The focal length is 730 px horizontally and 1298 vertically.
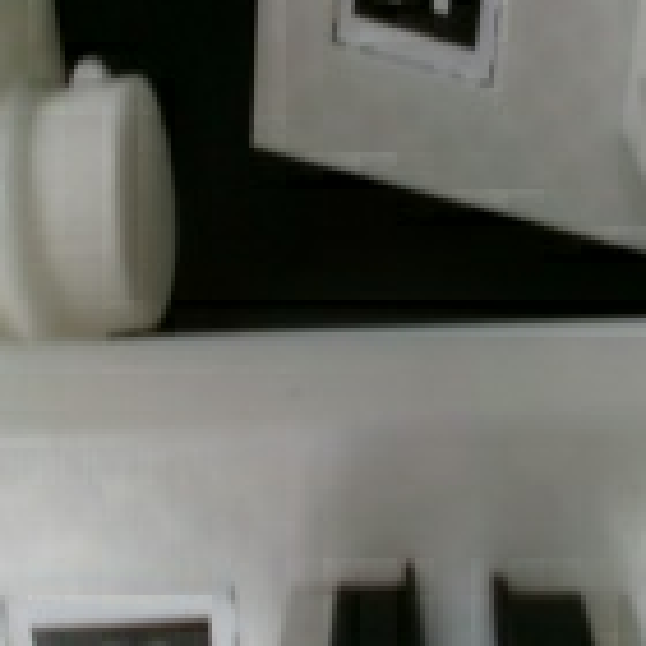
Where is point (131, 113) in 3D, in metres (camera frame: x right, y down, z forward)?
(-0.027, -0.017, 0.106)

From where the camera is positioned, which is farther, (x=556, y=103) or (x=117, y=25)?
(x=117, y=25)

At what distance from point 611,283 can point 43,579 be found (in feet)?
0.317

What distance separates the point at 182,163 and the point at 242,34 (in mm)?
18

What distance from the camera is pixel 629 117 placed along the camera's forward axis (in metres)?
0.106

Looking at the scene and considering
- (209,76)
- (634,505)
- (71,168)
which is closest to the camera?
(634,505)

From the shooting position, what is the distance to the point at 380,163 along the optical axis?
0.118 meters

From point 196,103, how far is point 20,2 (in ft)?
0.095

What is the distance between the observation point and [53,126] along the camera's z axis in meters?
0.105

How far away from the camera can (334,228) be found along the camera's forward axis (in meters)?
0.135

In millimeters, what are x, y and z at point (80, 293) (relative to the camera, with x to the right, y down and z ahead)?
(-33, -2, 104)

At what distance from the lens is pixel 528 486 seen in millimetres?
75

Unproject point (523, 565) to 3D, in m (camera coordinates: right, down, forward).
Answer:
(0.021, 0.015, 0.077)

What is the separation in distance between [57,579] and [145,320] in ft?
0.107

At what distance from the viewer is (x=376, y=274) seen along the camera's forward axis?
0.136 m

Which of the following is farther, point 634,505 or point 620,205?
point 620,205

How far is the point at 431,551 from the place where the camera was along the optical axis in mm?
77

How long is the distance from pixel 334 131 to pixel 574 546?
0.190 ft

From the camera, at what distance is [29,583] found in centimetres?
8.1

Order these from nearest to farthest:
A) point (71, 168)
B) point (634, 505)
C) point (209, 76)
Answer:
point (634, 505)
point (71, 168)
point (209, 76)

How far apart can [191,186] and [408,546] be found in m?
0.074

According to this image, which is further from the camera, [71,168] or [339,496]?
[71,168]

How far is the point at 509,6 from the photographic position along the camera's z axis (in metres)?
0.110
